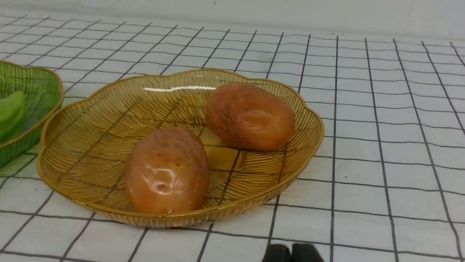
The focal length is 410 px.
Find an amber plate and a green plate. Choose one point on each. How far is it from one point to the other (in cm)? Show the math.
Amber plate: pixel (92, 131), depth: about 42.6 cm
Green plate: pixel (9, 77), depth: about 49.5 cm
Difference in the image plane: about 15.0 cm
Depth difference = 49.5 - 42.6 = 6.9 cm
Total distance = sqrt(difference in the image plane^2 + depth difference^2) = sqrt(15.0^2 + 6.9^2) = 16.5 cm
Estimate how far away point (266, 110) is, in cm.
38.7
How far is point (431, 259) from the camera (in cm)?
30.9
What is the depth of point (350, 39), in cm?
71.6
